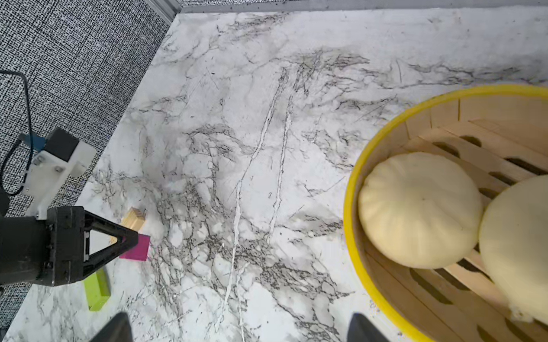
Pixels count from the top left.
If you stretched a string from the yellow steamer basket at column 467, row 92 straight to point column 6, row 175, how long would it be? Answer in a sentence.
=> The direct distance between the yellow steamer basket at column 467, row 92 and point column 6, row 175 works out to 0.683 m.
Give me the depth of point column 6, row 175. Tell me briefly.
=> Point column 6, row 175 sits 0.482 m from the camera.
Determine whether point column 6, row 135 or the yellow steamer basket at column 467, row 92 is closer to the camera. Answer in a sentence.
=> Comparing how far point column 6, row 135 and the yellow steamer basket at column 467, row 92 are from the camera, the nearer is the yellow steamer basket at column 467, row 92.
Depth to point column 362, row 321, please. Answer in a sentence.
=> The picture puts point column 362, row 321 at a depth of 0.090 m.
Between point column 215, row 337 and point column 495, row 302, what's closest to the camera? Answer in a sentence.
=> Out of point column 215, row 337 and point column 495, row 302, closest to the camera is point column 495, row 302.
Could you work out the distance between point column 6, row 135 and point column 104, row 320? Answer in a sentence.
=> As the crow flies, point column 6, row 135 to point column 104, row 320 is 0.362 m.
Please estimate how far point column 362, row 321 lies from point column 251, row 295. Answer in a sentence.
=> The estimated distance from point column 251, row 295 to point column 362, row 321 is 0.232 m.
